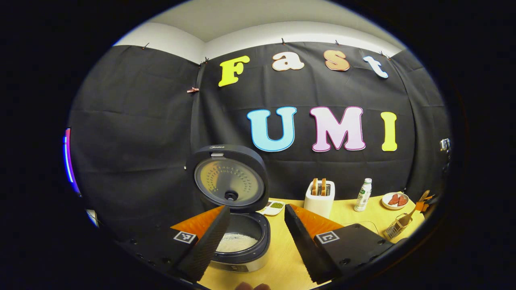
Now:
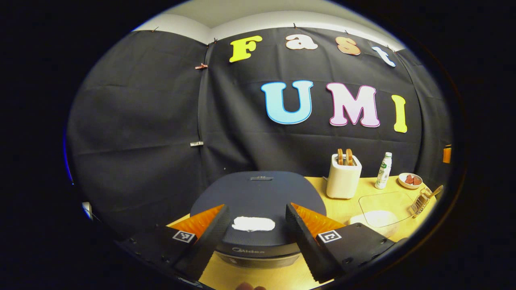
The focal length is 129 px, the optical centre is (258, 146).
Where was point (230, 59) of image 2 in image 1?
[219, 83]
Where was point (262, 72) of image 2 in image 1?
[248, 98]
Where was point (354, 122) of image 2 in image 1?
[337, 147]
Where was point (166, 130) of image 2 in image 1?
[162, 154]
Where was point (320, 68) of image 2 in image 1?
[305, 91]
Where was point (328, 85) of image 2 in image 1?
[312, 110]
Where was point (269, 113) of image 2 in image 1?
[255, 141]
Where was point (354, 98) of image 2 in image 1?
[339, 122]
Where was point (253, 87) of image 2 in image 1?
[240, 114]
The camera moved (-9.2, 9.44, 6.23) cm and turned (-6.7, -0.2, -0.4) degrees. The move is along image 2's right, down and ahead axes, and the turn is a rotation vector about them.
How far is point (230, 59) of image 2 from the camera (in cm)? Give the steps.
Same point in image 1: (219, 83)
Lens distortion: too large to triangulate
Depth ≈ 79.4 cm
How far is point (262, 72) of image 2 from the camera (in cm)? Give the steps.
Same point in image 1: (248, 98)
Lens distortion: too large to triangulate
Depth ≈ 74.8 cm
